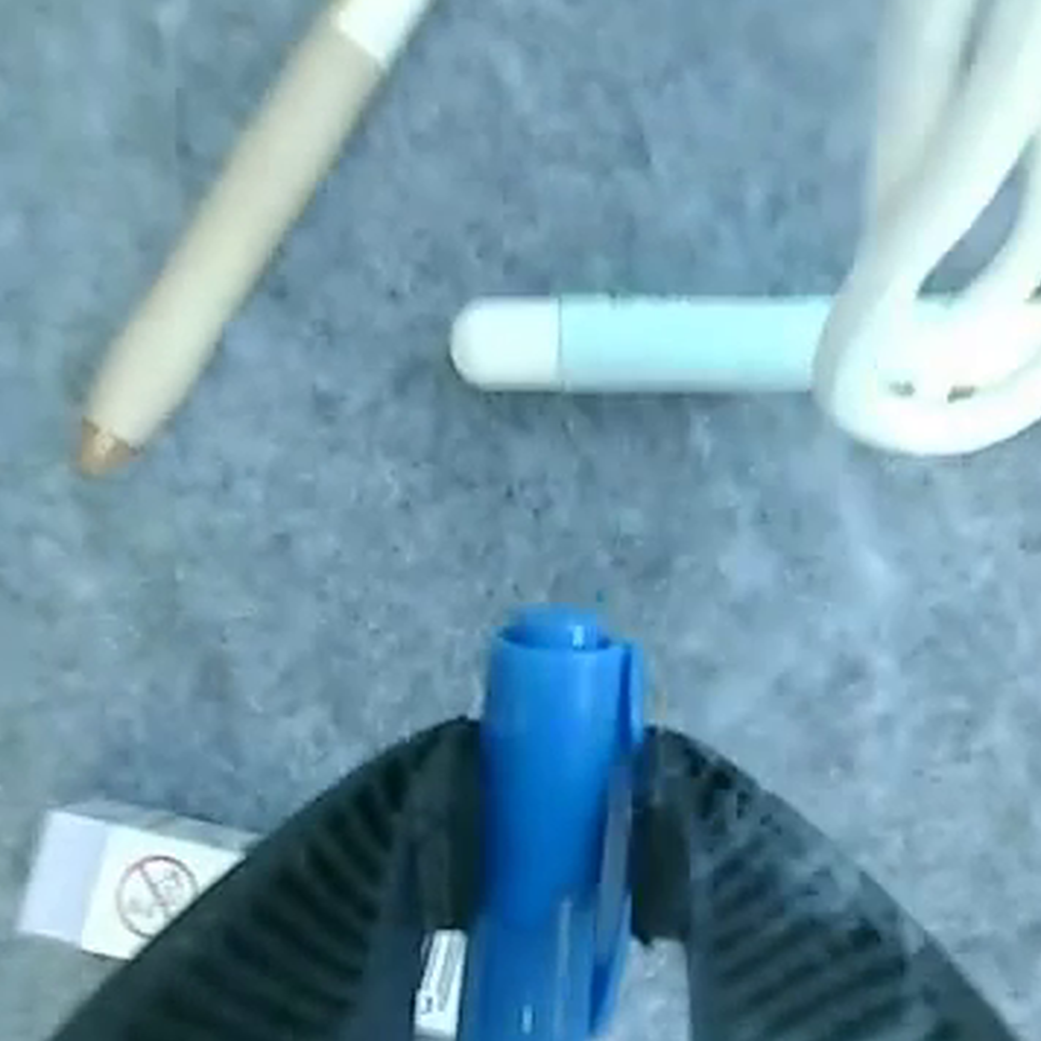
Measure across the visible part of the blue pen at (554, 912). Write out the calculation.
Physical size ≈ 1.4 cm
Edges: (481, 907), (627, 918)
Size in the image = √((627 − 481)² + (918 − 907)²) = 146 px
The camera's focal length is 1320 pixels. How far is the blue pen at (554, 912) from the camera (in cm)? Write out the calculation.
Depth = focal length × physical size / size in the image = 1320 × 1.4 / 146 = 12.7 cm
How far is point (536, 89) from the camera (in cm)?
18.9
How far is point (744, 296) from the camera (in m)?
0.186
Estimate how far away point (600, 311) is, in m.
0.178
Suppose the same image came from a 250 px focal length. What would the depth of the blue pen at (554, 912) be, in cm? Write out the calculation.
Depth = focal length × physical size / size in the image = 250 × 1.4 / 146 = 2.4 cm
